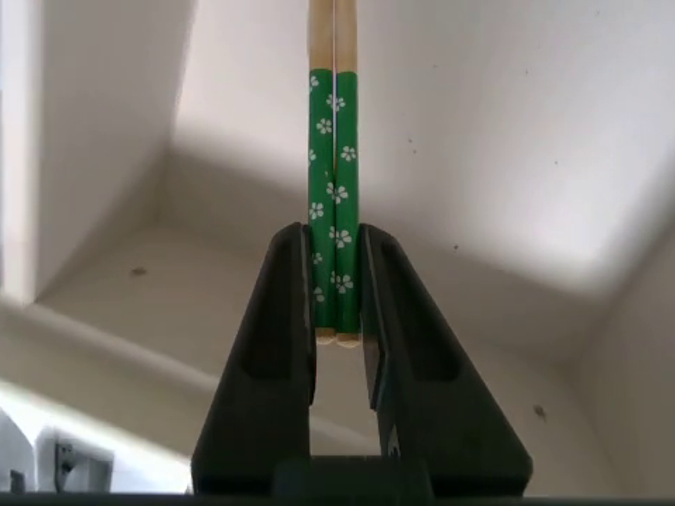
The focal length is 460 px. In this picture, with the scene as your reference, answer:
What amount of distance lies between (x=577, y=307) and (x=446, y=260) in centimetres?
9.3

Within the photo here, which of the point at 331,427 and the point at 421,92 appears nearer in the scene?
the point at 331,427

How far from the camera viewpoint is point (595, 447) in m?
0.279

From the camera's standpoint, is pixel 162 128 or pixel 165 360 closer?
pixel 165 360

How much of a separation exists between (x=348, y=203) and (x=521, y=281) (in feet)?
0.800

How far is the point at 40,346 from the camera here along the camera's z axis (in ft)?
0.693

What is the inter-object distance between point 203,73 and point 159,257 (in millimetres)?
126

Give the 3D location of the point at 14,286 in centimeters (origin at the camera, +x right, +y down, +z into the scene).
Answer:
(-16.1, 1.7, 21.6)

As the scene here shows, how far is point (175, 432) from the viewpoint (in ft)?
0.657

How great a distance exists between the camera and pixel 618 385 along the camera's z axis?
0.289 meters

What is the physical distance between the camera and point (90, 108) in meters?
0.218

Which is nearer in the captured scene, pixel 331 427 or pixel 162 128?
pixel 331 427

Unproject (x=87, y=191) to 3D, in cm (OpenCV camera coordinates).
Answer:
(-13.5, -3.3, 23.8)

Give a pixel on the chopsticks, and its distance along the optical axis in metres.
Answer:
(333, 127), 0.141 metres

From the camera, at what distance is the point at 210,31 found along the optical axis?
288mm

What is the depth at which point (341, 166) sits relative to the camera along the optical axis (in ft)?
0.446

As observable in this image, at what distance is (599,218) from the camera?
31.2cm

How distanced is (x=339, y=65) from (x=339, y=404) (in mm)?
157
